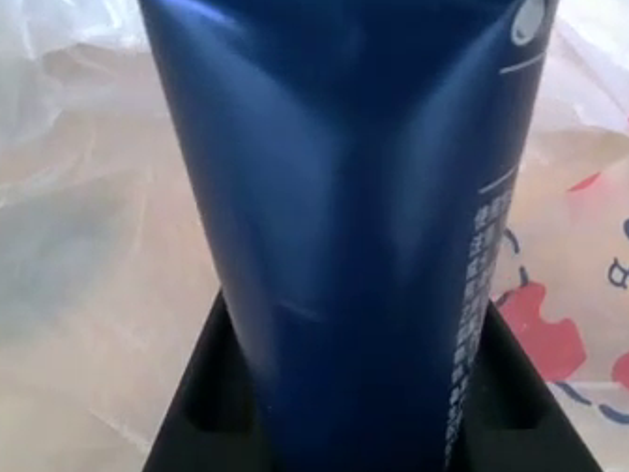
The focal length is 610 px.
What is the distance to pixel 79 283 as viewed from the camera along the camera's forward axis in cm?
17.7

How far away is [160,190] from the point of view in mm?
186

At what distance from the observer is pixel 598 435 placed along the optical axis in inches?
6.64

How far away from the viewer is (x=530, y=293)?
196 mm

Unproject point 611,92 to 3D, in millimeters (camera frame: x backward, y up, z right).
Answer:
(-171, 39, 80)

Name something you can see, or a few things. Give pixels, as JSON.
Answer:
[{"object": "tube", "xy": [358, 216]}]

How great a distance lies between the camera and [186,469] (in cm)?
7.3

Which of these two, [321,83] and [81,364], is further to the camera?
[81,364]

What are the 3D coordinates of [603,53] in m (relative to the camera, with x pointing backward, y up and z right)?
(-0.166, 0.048, 0.076)

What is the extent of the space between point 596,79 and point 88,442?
0.166 meters

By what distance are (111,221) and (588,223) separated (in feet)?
0.481

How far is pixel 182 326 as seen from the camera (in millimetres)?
187

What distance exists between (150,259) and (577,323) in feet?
0.429

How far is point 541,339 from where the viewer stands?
0.619ft

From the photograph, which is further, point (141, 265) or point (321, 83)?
point (141, 265)

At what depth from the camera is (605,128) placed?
179mm

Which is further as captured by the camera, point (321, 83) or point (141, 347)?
point (141, 347)
